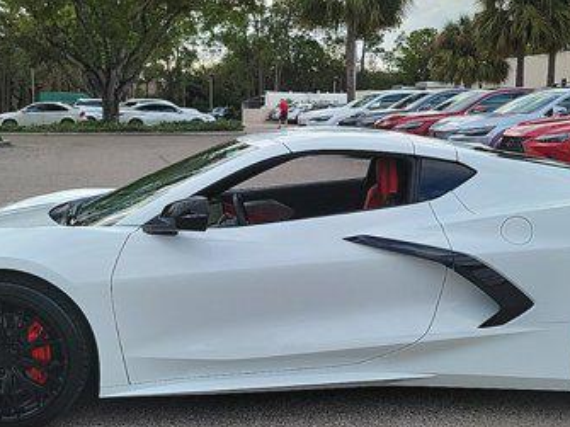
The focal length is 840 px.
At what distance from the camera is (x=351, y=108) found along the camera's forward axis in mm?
33686

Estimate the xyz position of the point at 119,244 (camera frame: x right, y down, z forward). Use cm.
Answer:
(-70, 13, 362)

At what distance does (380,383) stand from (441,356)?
30 centimetres

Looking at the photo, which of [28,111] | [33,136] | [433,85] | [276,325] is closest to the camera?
[276,325]

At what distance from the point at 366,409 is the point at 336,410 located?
15 centimetres

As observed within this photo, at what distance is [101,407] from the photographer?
13.0ft

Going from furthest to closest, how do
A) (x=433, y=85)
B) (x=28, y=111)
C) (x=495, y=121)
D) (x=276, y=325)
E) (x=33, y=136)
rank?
(x=433, y=85) > (x=28, y=111) > (x=33, y=136) > (x=495, y=121) > (x=276, y=325)

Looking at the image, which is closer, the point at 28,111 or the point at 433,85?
the point at 28,111

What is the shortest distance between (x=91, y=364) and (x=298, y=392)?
1.06 meters

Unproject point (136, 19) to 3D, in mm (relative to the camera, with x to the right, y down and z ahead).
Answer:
(-5284, -6932, 30657)

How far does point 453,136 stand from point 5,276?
14.0 m

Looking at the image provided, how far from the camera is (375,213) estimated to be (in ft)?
12.3

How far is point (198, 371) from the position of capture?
365 centimetres

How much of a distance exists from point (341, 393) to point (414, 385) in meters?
0.48

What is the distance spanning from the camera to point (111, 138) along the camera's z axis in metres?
27.5

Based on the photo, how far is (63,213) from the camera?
421cm

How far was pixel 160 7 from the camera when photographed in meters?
30.1

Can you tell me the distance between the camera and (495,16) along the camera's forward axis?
3449cm

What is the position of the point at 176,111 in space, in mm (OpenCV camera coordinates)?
(-4973, -4663, 39013)

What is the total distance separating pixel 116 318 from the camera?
11.7 ft

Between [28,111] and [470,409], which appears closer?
[470,409]

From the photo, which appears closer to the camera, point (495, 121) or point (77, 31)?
point (495, 121)

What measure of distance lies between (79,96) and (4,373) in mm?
64161
